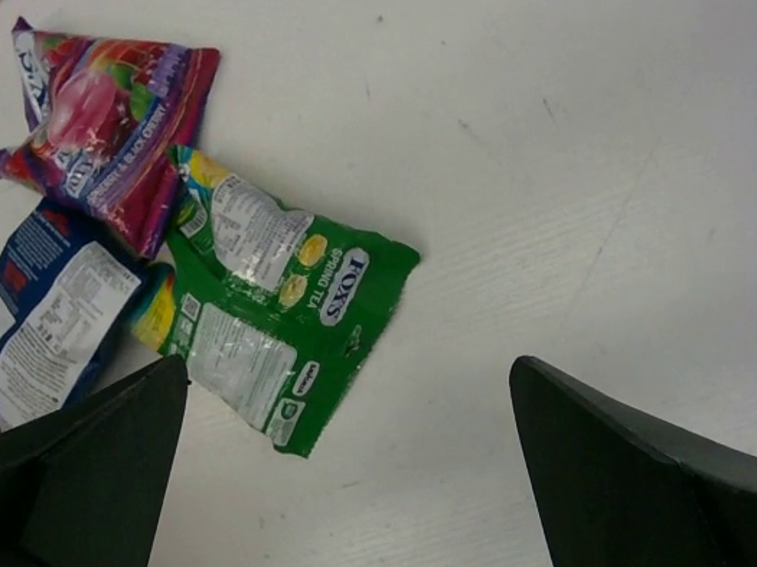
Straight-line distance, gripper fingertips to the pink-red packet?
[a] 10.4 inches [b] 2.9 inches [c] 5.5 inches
a
